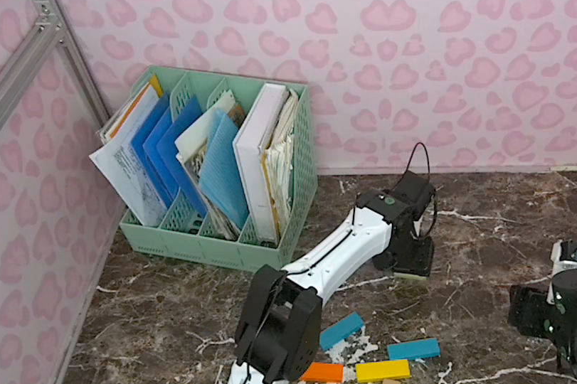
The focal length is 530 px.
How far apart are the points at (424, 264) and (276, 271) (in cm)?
33.8
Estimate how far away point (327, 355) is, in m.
0.948
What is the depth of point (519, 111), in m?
1.156
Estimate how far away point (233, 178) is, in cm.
95.7
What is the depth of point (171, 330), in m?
0.985
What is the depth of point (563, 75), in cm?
108.8
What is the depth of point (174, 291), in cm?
104.0
